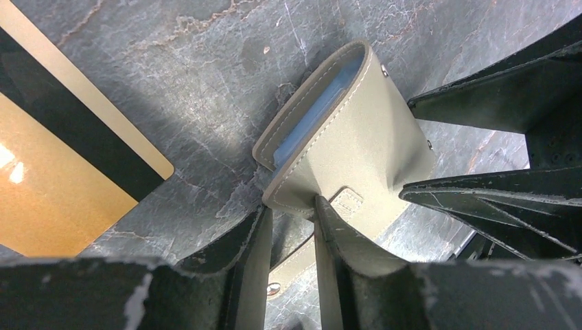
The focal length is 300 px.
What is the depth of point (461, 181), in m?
0.143
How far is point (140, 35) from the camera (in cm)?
9.7
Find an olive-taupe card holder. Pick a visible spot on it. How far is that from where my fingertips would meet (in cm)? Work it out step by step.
Where the fingertips would meet: at (291, 203), depth: about 14.9 cm
Olive-taupe card holder: at (342, 148), depth: about 13.3 cm
Forward = object depth - fingertip depth = 13.3 - 14.9 = -1.6 cm
Right of the fingertips: about 2.3 cm
Down from the fingertips: about -2.7 cm
Straight-line distance = sqrt(forward^2 + right^2 + down^2) = sqrt((-1.6)^2 + 2.3^2 + (-2.7)^2) = 3.9 cm
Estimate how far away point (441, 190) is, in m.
0.147
